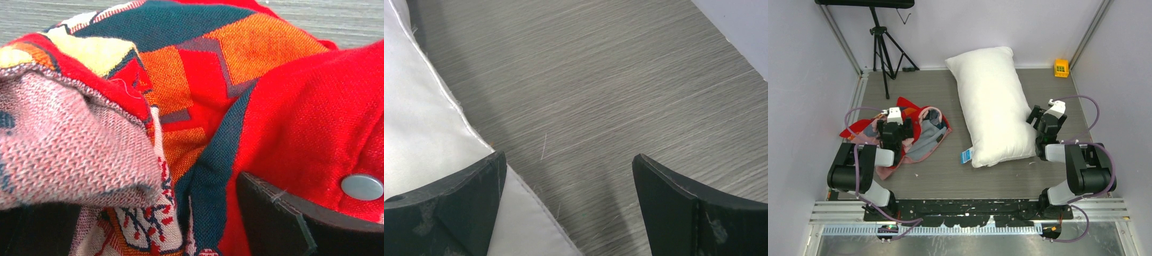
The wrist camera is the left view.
the pillowcase at column 283, row 109 left-right relation to gripper: Right.
the pillowcase at column 283, row 109 forward separation from fingertips along the gripper's axis: 1.0 cm.
